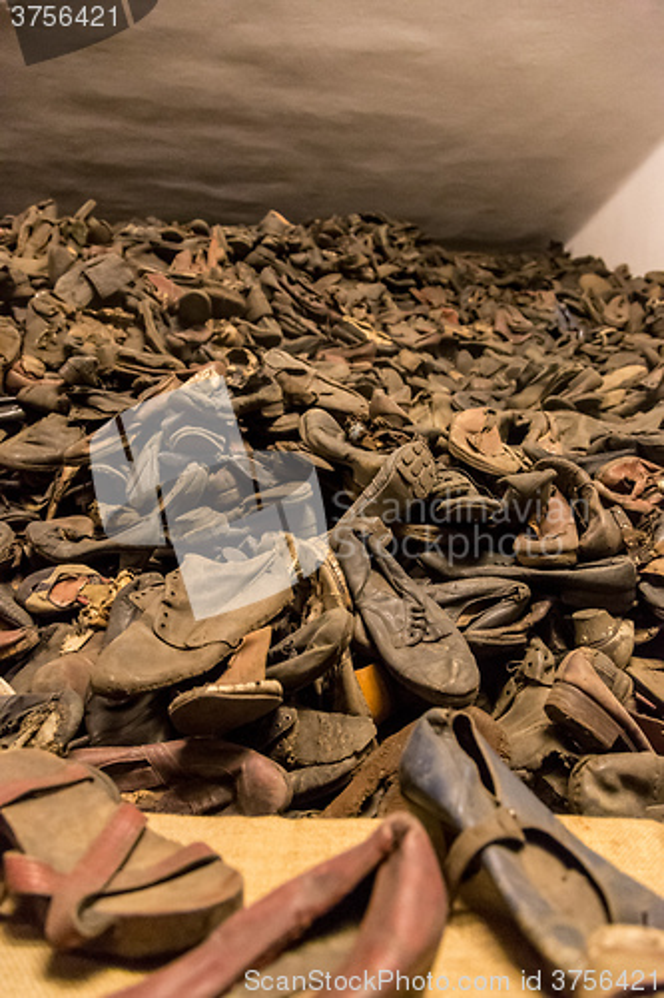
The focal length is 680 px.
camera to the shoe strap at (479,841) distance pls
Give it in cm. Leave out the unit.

50.1

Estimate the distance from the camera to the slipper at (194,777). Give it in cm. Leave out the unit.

69.3

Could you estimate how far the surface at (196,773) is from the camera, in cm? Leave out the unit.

68.8

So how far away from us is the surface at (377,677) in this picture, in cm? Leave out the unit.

82.6

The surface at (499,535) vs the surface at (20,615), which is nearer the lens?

surface at (20,615)

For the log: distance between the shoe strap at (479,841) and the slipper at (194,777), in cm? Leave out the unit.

31.5

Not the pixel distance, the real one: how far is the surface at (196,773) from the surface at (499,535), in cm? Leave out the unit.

55.9

